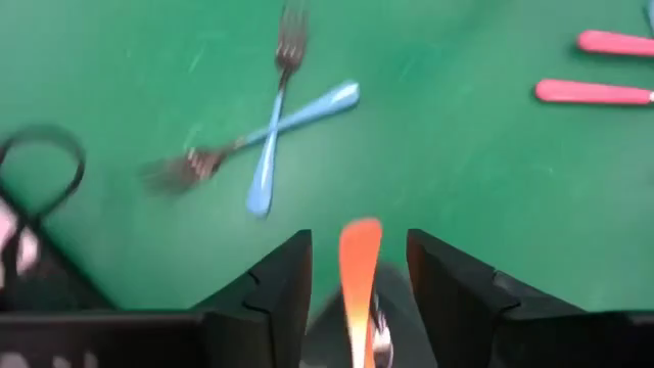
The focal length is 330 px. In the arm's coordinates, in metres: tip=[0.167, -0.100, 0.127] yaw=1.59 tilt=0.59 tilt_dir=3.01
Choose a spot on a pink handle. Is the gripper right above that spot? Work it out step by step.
Pink handle: at (555, 91)
Going straight down, the gripper lands at: (326, 257)
Error right in the image ≈ 0.201 m
Error up in the image ≈ 0.143 m
Image right, in the arm's axes = (cos(yaw), sin(yaw)) = (cos(1.59), sin(1.59)) = (-0.019, 1.000)
Image up, in the arm's axes = (-sin(yaw), cos(yaw)) = (-1.000, -0.019)
Move = error right · image right + error up · image up = 0.201 · (-0.019, 1.000) + 0.143 · (-1.000, -0.019) = (-0.147, 0.198) m
Target = tip + move = (0.167, -0.100) + (-0.147, 0.198) = (0.020, 0.098) m
Length of the move = √((-0.147)² + 0.198²) = 0.247 m
Lined up (within 0.02 m)? 0.247 ≥ 0.02, so no
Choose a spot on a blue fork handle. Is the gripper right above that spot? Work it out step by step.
Blue fork handle: at (260, 197)
Going straight down, the gripper lands at: (326, 257)
Error right in the image ≈ -0.050 m
Error up in the image ≈ 0.044 m
Image right, in the arm's axes = (cos(yaw), sin(yaw)) = (cos(1.59), sin(1.59)) = (-0.019, 1.000)
Image up, in the arm's axes = (-sin(yaw), cos(yaw)) = (-1.000, -0.019)
Move = error right · image right + error up · image up = -0.050 · (-0.019, 1.000) + 0.044 · (-1.000, -0.019) = (-0.043, -0.051) m
Target = tip + move = (0.167, -0.100) + (-0.043, -0.051) = (0.124, -0.151) m
Length of the move = √((-0.043)² + (-0.051)²) = 0.067 m
Lined up (within 0.02 m)? 0.067 ≥ 0.02, so no
